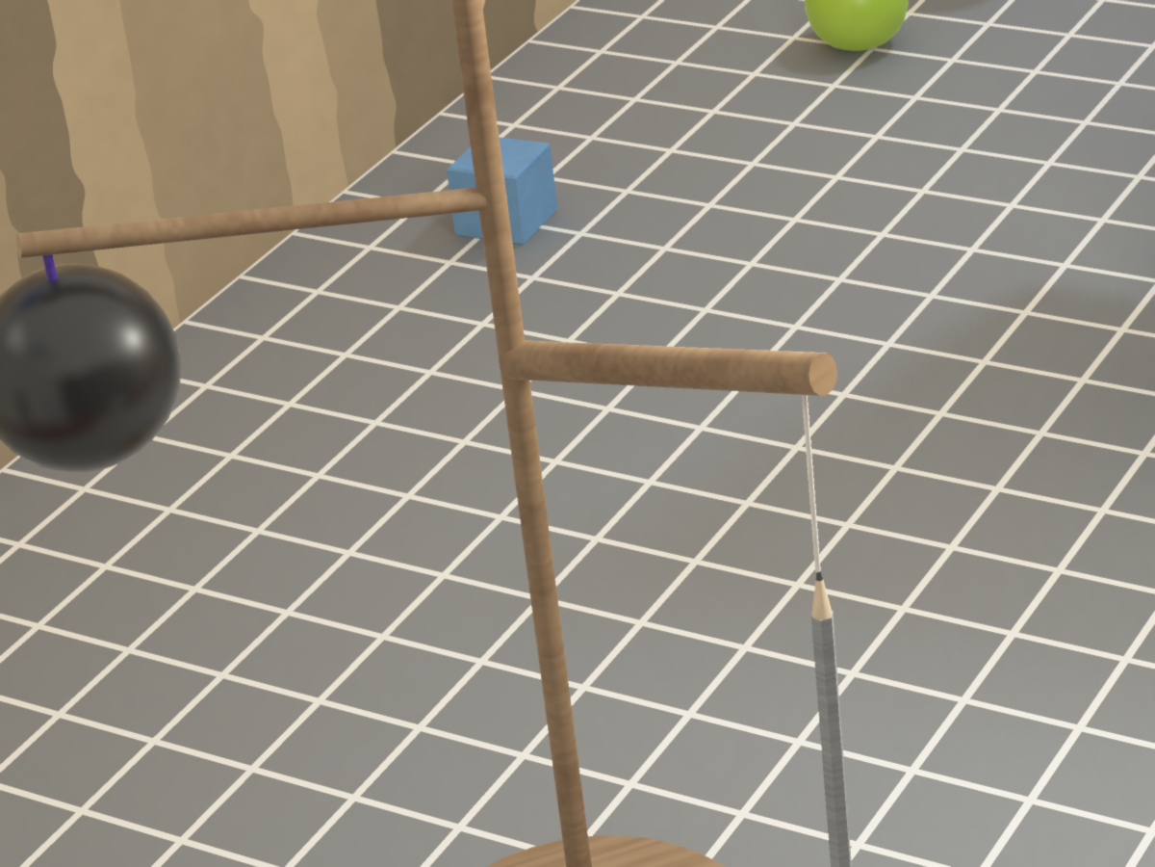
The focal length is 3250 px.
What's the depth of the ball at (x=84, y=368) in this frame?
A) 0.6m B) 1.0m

B) 1.0m

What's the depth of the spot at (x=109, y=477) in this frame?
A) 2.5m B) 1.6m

B) 1.6m

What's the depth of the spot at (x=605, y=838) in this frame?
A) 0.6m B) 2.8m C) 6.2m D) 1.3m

D) 1.3m

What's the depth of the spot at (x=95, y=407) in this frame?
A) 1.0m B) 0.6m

A) 1.0m

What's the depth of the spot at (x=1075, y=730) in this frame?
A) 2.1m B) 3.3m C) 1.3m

C) 1.3m

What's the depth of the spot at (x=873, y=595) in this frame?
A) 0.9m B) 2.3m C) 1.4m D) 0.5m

C) 1.4m

